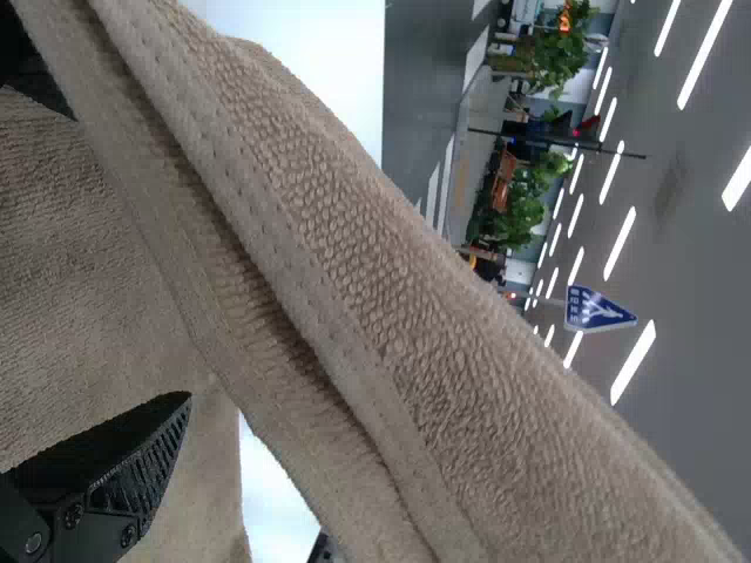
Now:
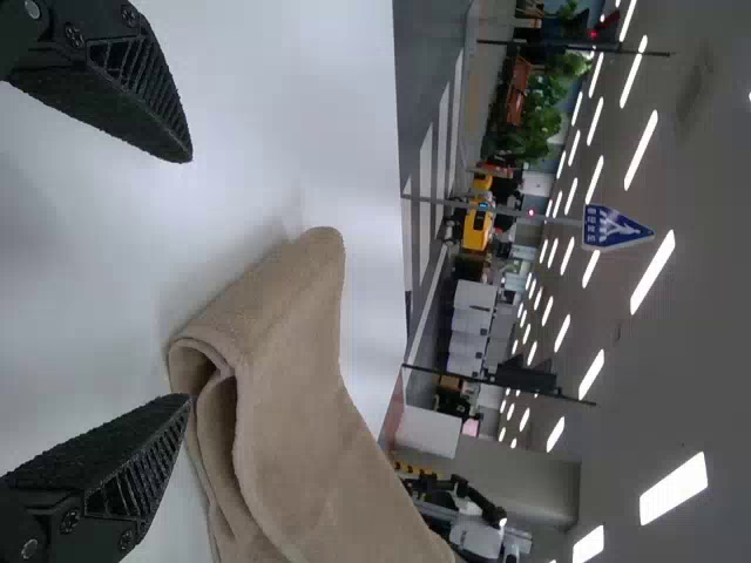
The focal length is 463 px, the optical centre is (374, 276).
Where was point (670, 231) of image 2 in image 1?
[651, 322]
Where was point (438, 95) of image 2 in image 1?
[428, 172]
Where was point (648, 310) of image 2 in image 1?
[629, 401]
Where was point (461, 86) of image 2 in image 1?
[451, 168]
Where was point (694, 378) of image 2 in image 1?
[679, 476]
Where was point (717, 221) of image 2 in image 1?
[697, 313]
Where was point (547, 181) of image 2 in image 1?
[528, 270]
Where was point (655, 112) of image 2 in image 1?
[633, 208]
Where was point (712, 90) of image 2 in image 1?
[686, 191]
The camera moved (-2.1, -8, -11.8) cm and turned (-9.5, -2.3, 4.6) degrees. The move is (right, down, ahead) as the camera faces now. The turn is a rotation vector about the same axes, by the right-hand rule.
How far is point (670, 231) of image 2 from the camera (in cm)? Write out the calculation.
Same point in image 1: (651, 322)
Lens distortion: small
With the camera's turn undone = (651, 322) rotated by (9.5, 2.3, -4.6) degrees = (677, 222)
Parallax in y = 222 - 231 = -9 px, too small to triangulate
Depth: about 486.3 cm
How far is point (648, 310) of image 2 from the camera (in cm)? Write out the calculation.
Same point in image 1: (629, 401)
Lens distortion: small
With the camera's turn undone = (629, 401) rotated by (9.5, 2.3, -4.6) degrees = (653, 302)
Parallax in y = 302 - 310 = -8 px, too small to triangulate
Depth: about 514.2 cm
